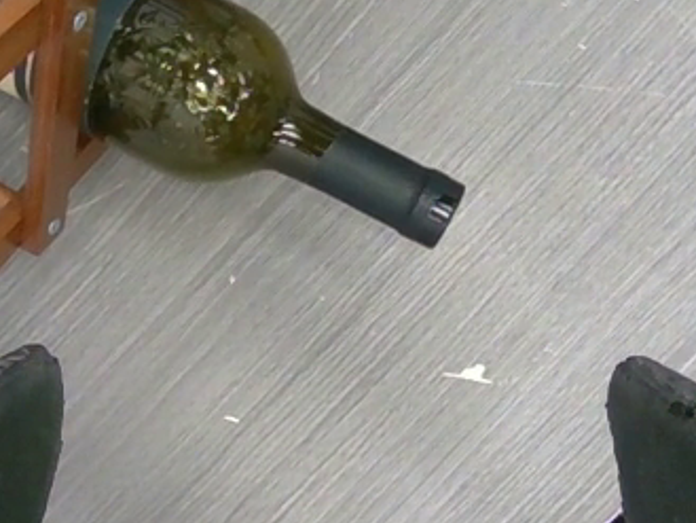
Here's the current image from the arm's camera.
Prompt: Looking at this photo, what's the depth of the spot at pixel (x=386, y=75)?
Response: 447 millimeters

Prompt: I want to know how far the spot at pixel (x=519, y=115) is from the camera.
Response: 445 millimeters

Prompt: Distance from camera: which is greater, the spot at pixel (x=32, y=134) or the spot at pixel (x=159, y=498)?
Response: the spot at pixel (x=159, y=498)

